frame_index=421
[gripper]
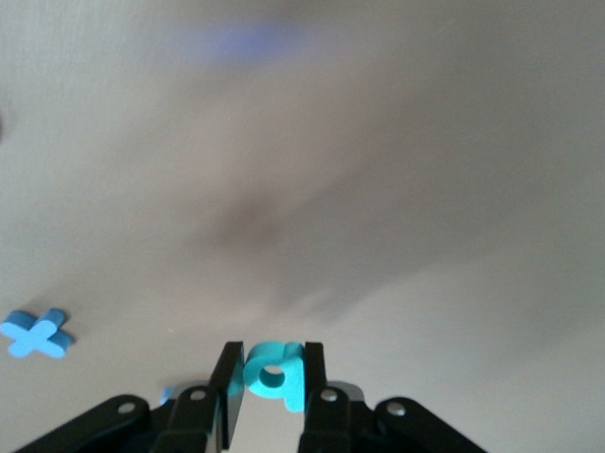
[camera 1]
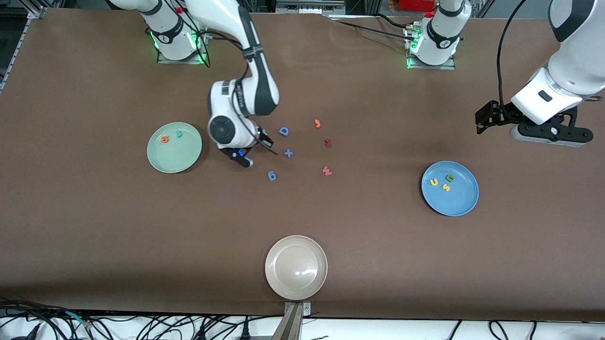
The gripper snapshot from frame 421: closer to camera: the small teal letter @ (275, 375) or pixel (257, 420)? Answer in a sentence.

The small teal letter @ (275, 375) is nearer the lens.

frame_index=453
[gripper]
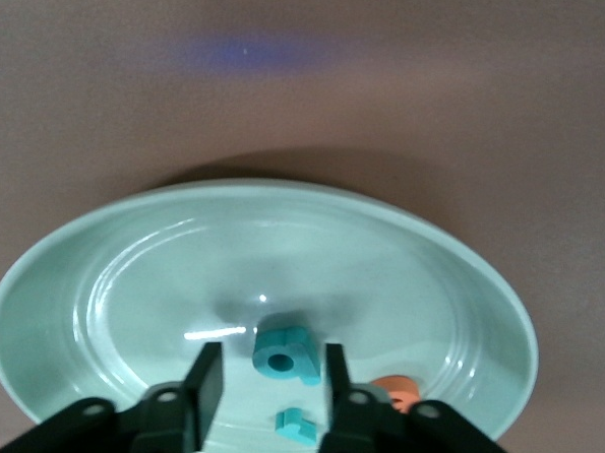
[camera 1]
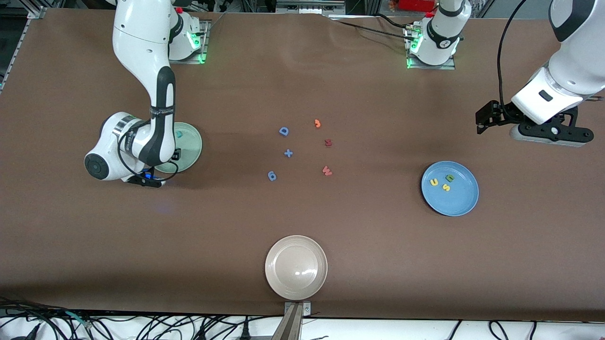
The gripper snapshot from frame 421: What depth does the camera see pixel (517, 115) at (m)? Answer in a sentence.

It's about 0.158 m away.

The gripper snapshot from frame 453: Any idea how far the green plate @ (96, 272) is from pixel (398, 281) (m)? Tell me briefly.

Roughly 0.107 m.

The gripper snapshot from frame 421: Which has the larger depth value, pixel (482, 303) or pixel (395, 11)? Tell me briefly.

Probably pixel (482, 303).

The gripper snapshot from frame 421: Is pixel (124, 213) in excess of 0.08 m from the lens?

yep

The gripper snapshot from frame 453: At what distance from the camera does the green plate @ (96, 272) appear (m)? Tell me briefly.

About 0.137 m from the camera.

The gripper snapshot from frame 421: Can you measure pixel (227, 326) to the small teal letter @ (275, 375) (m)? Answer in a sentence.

That's roughly 0.052 m.

